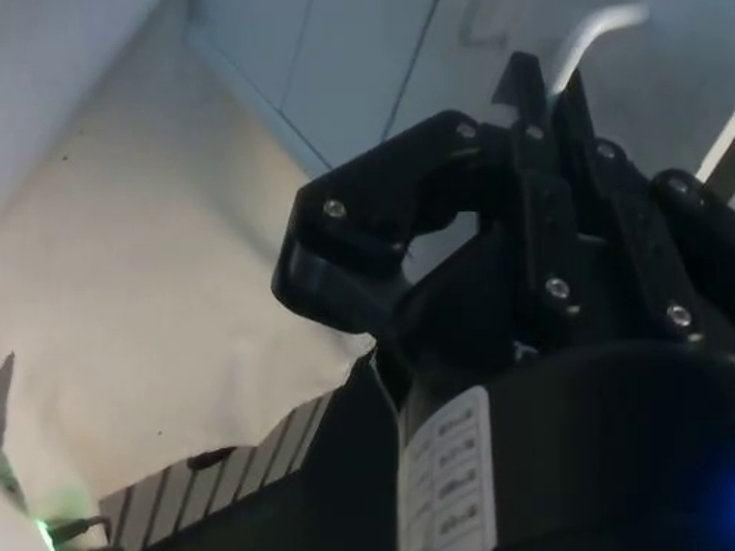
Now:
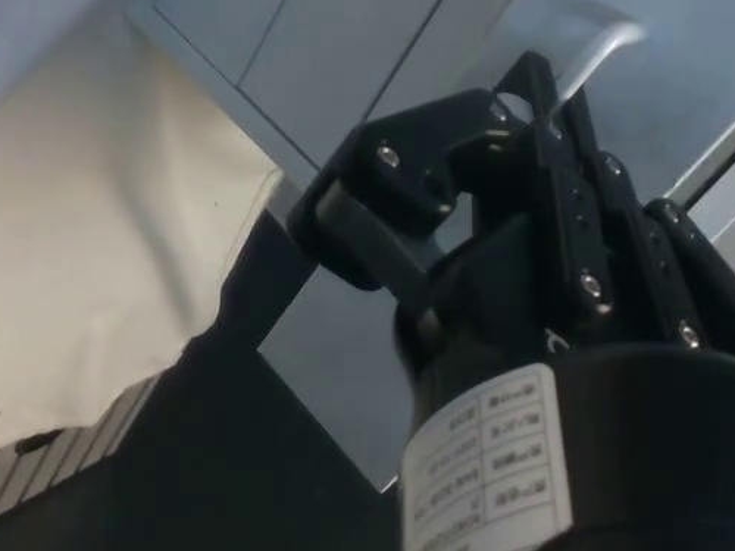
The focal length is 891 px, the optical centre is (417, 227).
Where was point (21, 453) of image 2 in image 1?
[195, 469]
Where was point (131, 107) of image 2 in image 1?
[219, 138]
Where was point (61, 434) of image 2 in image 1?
[233, 451]
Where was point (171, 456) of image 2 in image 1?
[352, 475]
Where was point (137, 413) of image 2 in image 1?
[313, 432]
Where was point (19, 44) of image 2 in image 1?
[65, 86]
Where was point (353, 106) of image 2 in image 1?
[375, 123]
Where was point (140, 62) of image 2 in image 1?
[216, 92]
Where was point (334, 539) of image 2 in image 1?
out of view
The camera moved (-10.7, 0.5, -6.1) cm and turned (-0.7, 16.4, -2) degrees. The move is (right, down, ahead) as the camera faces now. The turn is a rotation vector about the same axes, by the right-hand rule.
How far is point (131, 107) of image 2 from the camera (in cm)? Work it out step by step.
Match in image 1: (219, 138)
Lens distortion: small
With the camera's turn undone = (219, 138) rotated by (0.7, -16.4, 2) degrees = (-72, 104)
Parallax in x = -72 - 131 = -203 px
Pixels from centre = -72 - 417 = -489 px
Depth = (focal length * move right - pixels from centre * move ahead) / parallax = (891 * (-10.7) - (-489) * (-6.1)) / (-203) = (-9533.7 - 2982.9) / (-203) = -12516.6 / (-203) = 61.7 cm
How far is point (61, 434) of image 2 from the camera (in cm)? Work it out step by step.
Match in image 1: (233, 451)
Lens distortion: small
With the camera's turn undone = (233, 451) rotated by (0.7, -16.4, 2) degrees = (-66, 452)
Parallax in x = -66 - 61 = -127 px
Pixels from centre = -66 - 417 = -483 px
Depth = (focal length * move right - pixels from centre * move ahead) / parallax = (891 * (-10.7) - (-483) * (-6.1)) / (-127) = (-9533.7 - 2946.3) / (-127) = -12480 / (-127) = 98.3 cm
